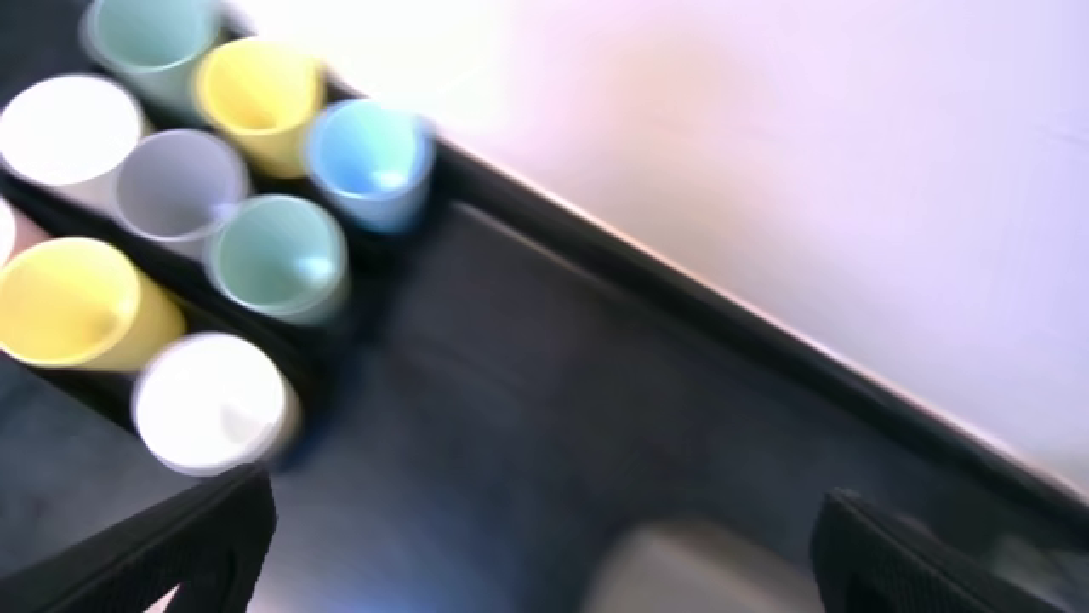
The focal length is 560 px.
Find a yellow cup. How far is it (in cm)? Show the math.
Location: (89, 315)
Edge pixels: (92, 240), (92, 368)
Span in the image = 368 - 240 = 128 px
Actual span: about 7.2 cm
Distance from the camera = focal length * actual span / span in the image = 560 * 7.2 / 128 = 31.5 cm
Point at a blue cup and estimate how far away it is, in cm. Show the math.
Location: (368, 142)
Edge pixels: (307, 144), (428, 184)
Span in the image = sqrt((428 - 307)^2 + (184 - 144)^2) = 127 px
Actual span: about 7.7 cm
Distance from the camera = focal length * actual span / span in the image = 560 * 7.7 / 127 = 34.0 cm
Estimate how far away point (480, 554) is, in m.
0.381
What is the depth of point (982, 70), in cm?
20.2
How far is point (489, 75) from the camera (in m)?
0.329
